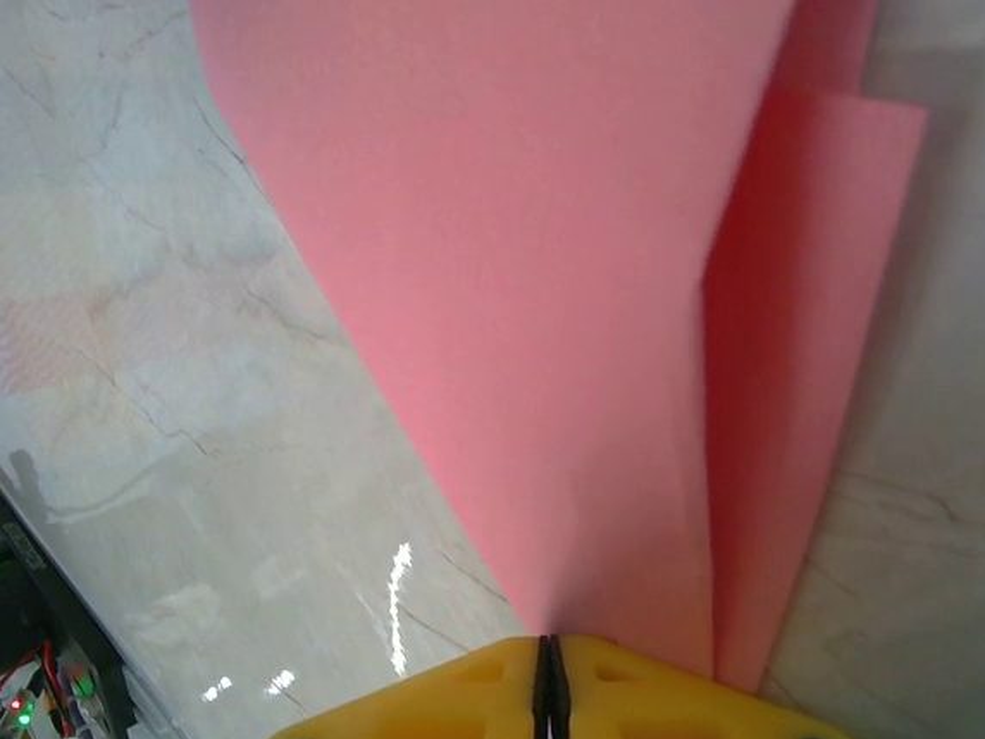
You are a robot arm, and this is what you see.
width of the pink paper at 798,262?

Roughly 0.012 meters

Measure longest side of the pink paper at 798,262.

Roughly 0.045 meters

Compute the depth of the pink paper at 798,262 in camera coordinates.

Roughly 0.055 meters

